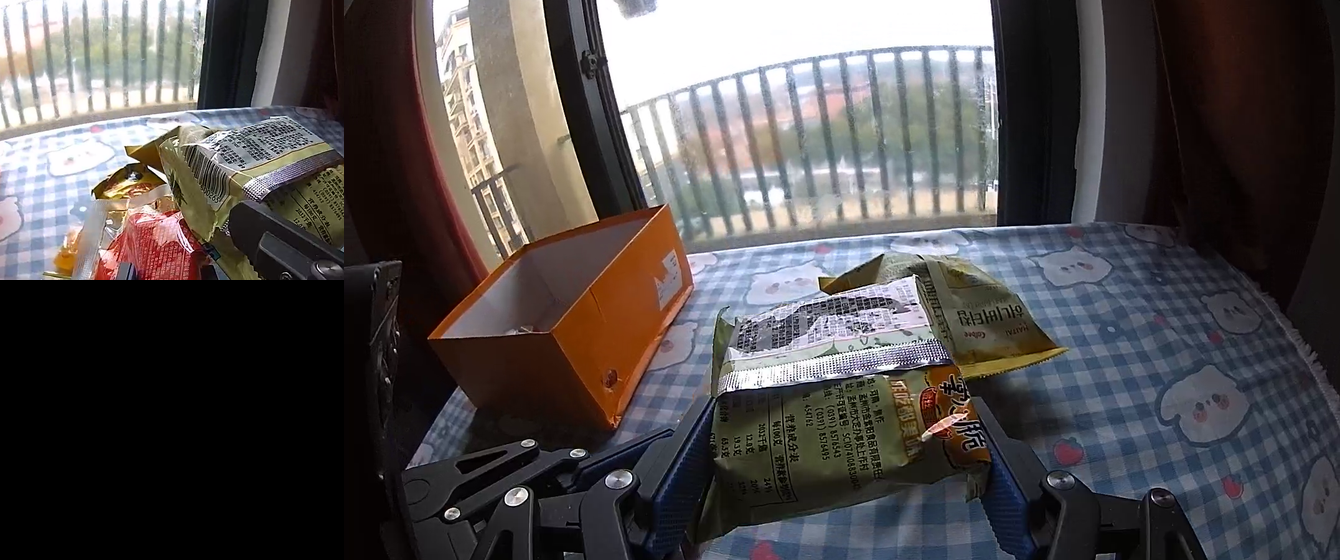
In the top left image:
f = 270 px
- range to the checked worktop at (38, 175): 34.6 cm.
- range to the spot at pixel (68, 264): 21.9 cm.
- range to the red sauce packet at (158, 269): 10.2 cm.
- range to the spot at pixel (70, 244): 23.1 cm.
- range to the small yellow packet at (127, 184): 29.5 cm.
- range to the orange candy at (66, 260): 22.0 cm.
